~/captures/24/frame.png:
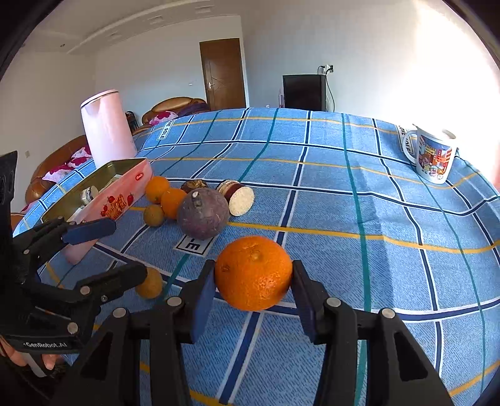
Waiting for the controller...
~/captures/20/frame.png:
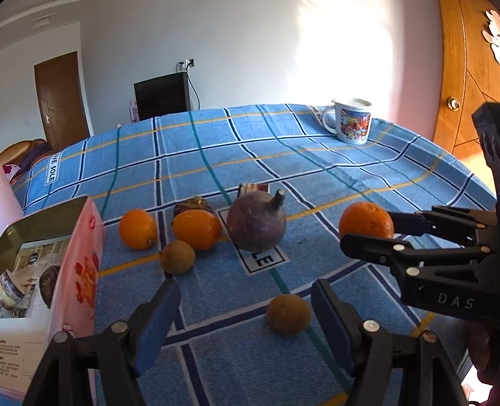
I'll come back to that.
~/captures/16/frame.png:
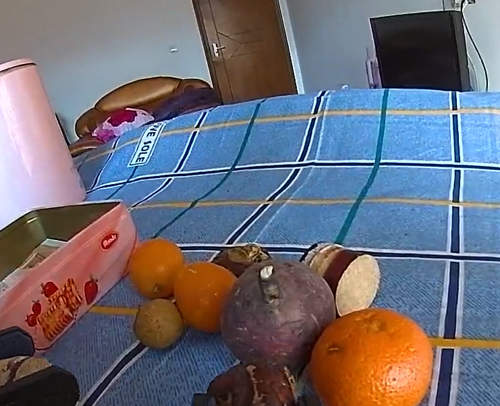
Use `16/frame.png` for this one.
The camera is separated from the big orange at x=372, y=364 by 12.7 cm.
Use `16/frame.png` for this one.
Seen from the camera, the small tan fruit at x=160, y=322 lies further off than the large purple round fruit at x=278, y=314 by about 4.3 cm.
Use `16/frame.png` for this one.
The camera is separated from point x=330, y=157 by 41.4 cm.
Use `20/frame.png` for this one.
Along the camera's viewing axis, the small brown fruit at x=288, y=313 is 11.4 cm out.
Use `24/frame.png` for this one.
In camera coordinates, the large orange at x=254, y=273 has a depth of 9.5 cm.
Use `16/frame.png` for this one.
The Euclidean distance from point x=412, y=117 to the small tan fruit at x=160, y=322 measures 34.0 cm.
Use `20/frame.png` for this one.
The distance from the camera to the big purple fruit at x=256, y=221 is 15.9 cm.
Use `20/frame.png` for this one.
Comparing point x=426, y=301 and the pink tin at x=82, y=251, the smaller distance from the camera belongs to point x=426, y=301.
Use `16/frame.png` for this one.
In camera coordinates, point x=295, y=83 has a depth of 456.6 cm.
